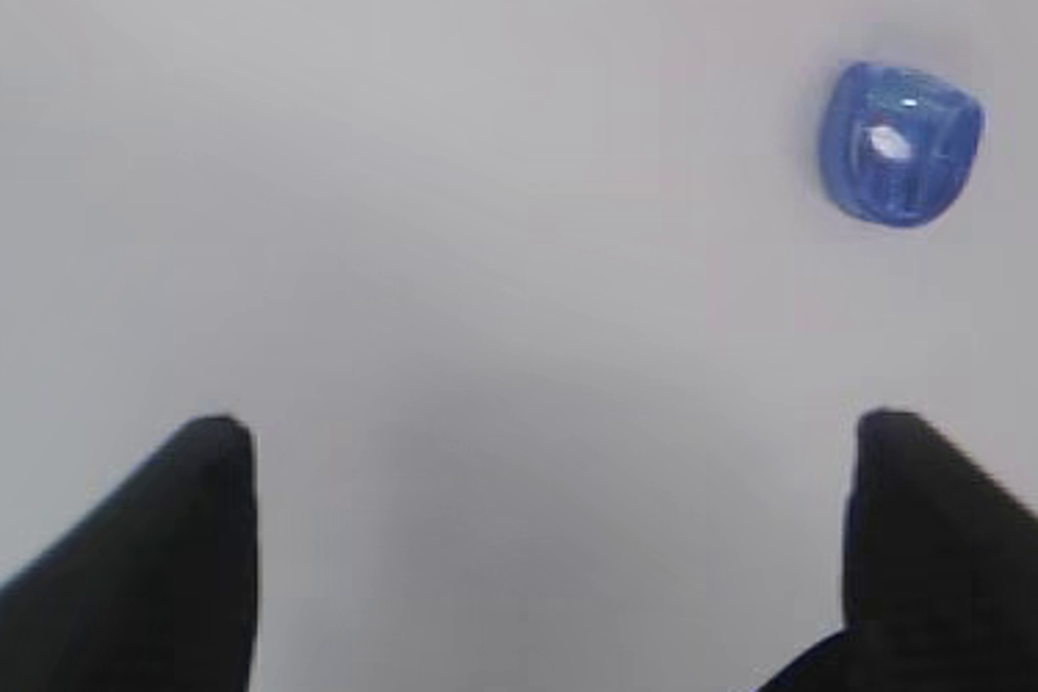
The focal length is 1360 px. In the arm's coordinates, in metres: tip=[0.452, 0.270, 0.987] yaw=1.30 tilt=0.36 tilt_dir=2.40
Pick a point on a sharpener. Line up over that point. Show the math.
Sharpener: pixel (903, 148)
Spot straight below the gripper: (392, 234)
Error right in the picture ≈ 0.128 m
Error up in the picture ≈ 0.023 m
Picture right, in the arm's axes = (cos(yaw), sin(yaw)) = (cos(1.30), sin(1.30)) = (0.267, 0.964)
Picture up, in the arm's axes = (-sin(yaw), cos(yaw)) = (-0.964, 0.267)
Move = error right × picture right + error up × picture up = 0.128 × (0.267, 0.964) + 0.023 × (-0.964, 0.267) = (0.012, 0.130) m
Target = tip + move = (0.452, 0.270) + (0.012, 0.130) = (0.464, 0.400) m
Distance to move = √(0.012² + 0.130²) = 0.131 m
Lined up before moving (within 0.02 m)? 0.131 ≥ 0.02, so no
